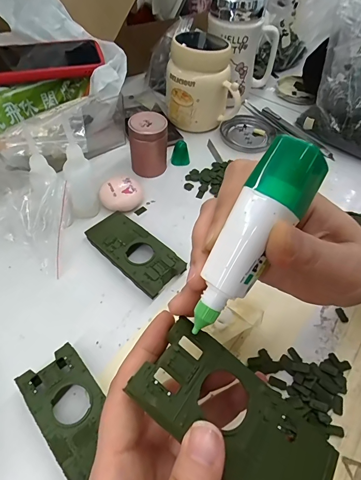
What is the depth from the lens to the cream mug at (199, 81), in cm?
44.6
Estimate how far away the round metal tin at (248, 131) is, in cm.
47.0
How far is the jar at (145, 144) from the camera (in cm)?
39.1
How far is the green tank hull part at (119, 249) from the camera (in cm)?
32.6
